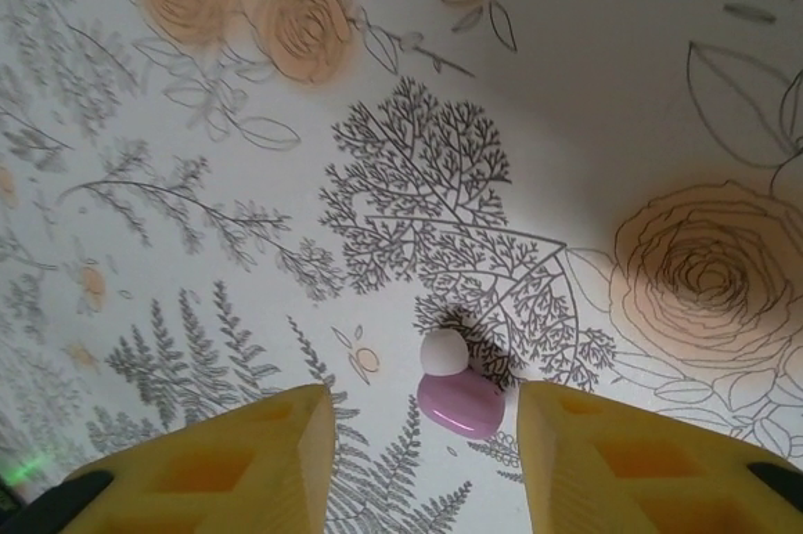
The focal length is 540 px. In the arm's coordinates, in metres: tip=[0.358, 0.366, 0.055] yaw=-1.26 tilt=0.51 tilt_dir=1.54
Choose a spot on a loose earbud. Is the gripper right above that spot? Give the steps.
Loose earbud: pixel (460, 400)
Spot straight below the gripper: (502, 311)
Gap right in the image ≈ -0.006 m
Gap up in the image ≈ -0.019 m
Image right, in the arm's axes = (cos(yaw), sin(yaw)) = (cos(-1.26), sin(-1.26)) = (0.306, -0.952)
Image up, in the arm's axes = (-sin(yaw), cos(yaw)) = (0.952, 0.306)
Move = gap right × image right + gap up × image up = -0.006 × (0.306, -0.952) + (-0.019) × (0.952, 0.306) = (-0.020, 0.000) m
Target = tip + move = (0.358, 0.366) + (-0.020, 0.000) = (0.338, 0.366) m
Length of the move = √((-0.020)² + 0.000²) = 0.02000 m
Lined up (within 0.02 m)? 0.02000 ≥ 0.02, so no
